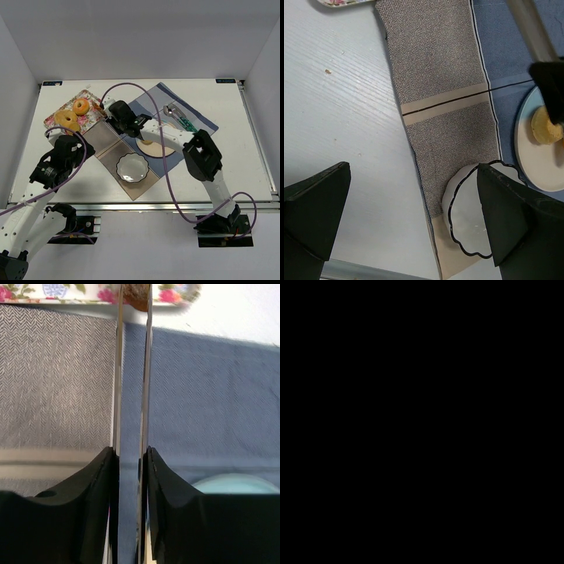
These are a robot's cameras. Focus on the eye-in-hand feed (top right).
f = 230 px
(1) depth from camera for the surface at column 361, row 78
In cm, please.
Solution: 28.1 centimetres
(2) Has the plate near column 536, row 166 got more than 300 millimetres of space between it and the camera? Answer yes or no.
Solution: yes
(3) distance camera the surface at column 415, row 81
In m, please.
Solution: 0.305 metres
